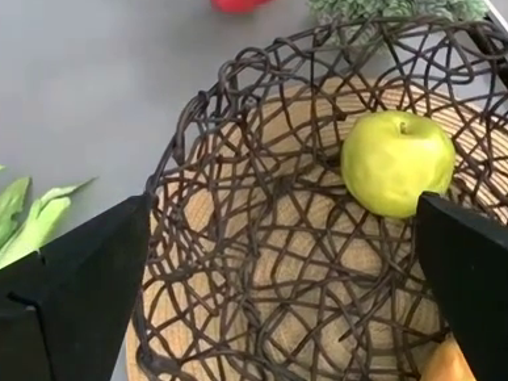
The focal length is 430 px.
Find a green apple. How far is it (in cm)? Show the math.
Position in the image: (398, 150)
Edges: (341, 164), (453, 164)
Size in pixels = 453 - 341 = 112 px
Physical size ~ 7.1 cm
Distance = focal length * physical size / size in pixels = 430 * 7.1 / 112 = 27.3 cm
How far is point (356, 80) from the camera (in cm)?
32.7
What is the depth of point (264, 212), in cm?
32.9
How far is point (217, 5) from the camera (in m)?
0.395
